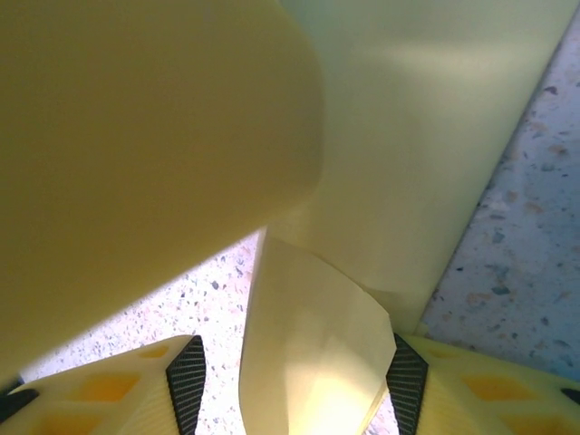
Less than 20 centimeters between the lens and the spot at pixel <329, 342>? yep
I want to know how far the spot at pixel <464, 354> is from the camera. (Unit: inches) 3.0 inches
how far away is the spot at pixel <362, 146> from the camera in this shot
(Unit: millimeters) 96 millimeters
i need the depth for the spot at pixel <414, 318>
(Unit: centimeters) 9.1 centimeters
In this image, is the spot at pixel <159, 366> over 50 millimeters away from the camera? yep
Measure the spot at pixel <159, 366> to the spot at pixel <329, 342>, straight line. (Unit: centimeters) 5.0 centimeters
